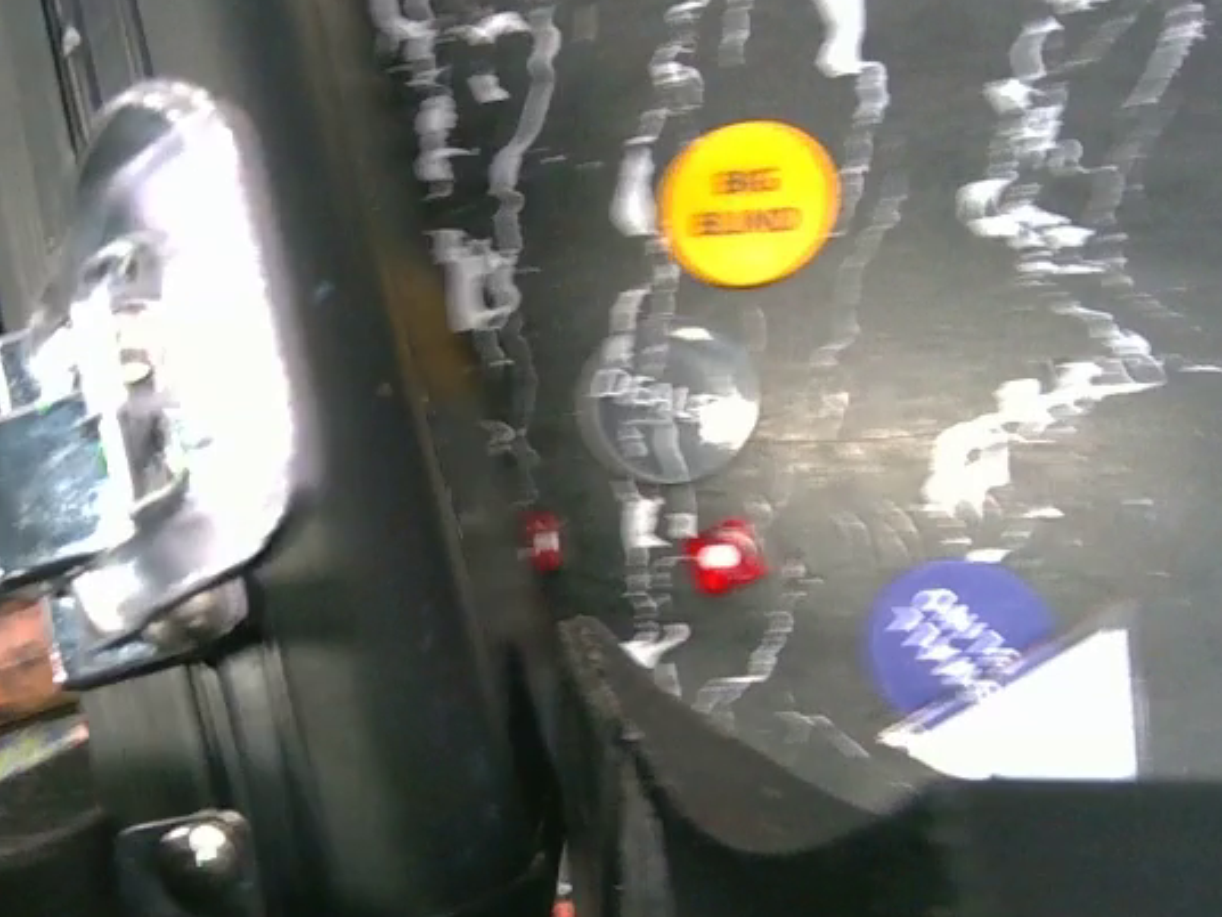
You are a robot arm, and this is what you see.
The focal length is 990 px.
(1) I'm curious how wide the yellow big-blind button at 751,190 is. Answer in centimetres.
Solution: 5.2 cm
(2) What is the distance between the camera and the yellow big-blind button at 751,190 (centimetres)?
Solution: 29.3 cm
